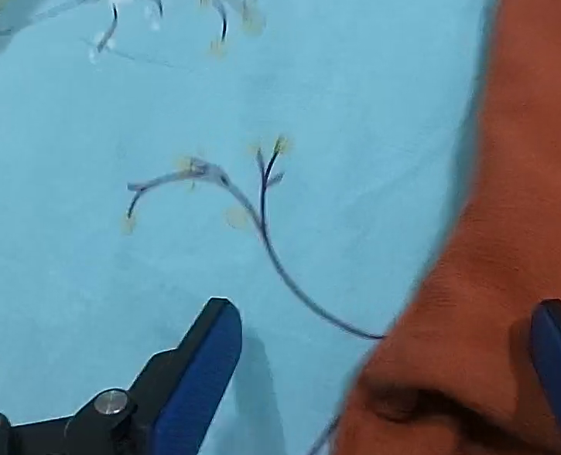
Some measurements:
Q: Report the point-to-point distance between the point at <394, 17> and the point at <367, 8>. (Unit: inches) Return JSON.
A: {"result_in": 0.5}
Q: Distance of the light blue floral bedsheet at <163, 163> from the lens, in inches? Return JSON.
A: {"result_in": 6.4}
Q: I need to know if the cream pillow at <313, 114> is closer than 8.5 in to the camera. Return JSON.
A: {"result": null}
